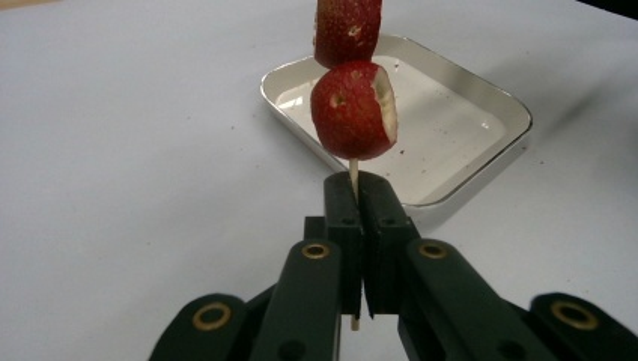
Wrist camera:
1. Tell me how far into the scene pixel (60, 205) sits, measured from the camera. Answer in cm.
17.3 cm.
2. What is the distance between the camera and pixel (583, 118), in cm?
25.9 cm.
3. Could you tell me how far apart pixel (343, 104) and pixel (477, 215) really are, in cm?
14.3 cm.
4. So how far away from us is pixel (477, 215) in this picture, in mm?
188 mm.
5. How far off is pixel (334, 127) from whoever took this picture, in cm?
8.3 cm.
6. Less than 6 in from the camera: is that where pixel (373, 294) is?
Yes.
